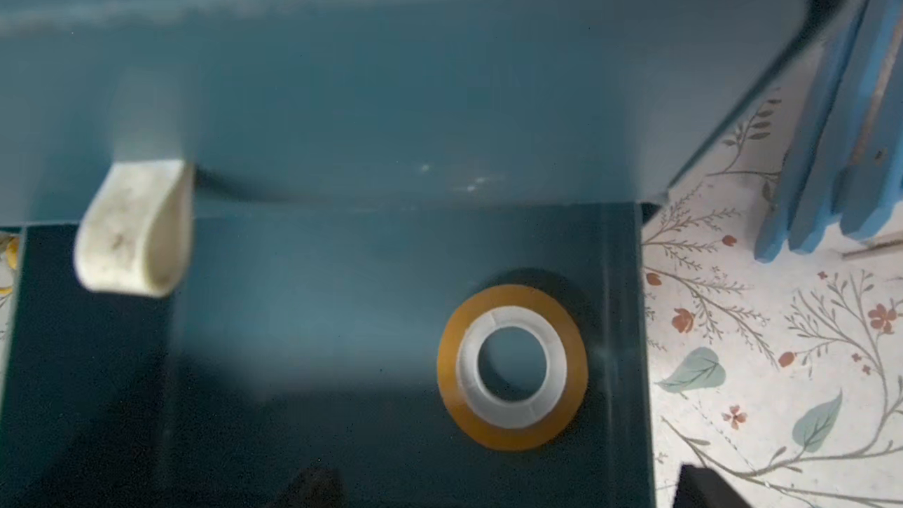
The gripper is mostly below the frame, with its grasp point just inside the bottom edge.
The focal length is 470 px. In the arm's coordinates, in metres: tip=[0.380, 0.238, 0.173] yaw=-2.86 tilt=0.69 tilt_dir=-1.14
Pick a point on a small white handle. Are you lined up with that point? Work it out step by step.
Small white handle: at (136, 230)
Spot straight below the gripper: (535, 431)
Gap right in the image: about -0.056 m
Gap up in the image: about 0.044 m
Image right, in the arm's axes = (cos(yaw), sin(yaw)) = (cos(-2.86), sin(-2.86)) = (-0.961, -0.278)
Image up, in the arm's axes = (-sin(yaw), cos(yaw)) = (0.278, -0.961)
Move = gap right * image right + gap up * image up = -0.056 * (-0.961, -0.278) + 0.044 * (0.278, -0.961) = (0.066, -0.027) m
Goal = tip + move = (0.380, 0.238) + (0.066, -0.027) = (0.446, 0.211) m
Distance to move = sqrt(0.066^2 + (-0.027)^2) = 0.071 m
Lined up (within 0.02 m)? 0.071 >= 0.02, so no
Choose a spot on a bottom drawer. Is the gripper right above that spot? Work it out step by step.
Bottom drawer: at (173, 403)
Spot straight below the gripper: (535, 431)
Gap right in the image: about -0.153 m
Gap up in the image: about 0.005 m
Image right, in the arm's axes = (cos(yaw), sin(yaw)) = (cos(-2.86), sin(-2.86)) = (-0.961, -0.278)
Image up, in the arm's axes = (-sin(yaw), cos(yaw)) = (0.278, -0.961)
Move = gap right * image right + gap up * image up = -0.153 * (-0.961, -0.278) + 0.005 * (0.278, -0.961) = (0.148, 0.038) m
Goal = tip + move = (0.380, 0.238) + (0.148, 0.038) = (0.528, 0.276) m
Distance to move = sqrt(0.148^2 + 0.038^2) = 0.153 m
Lined up (within 0.02 m)? 0.153 >= 0.02, so no
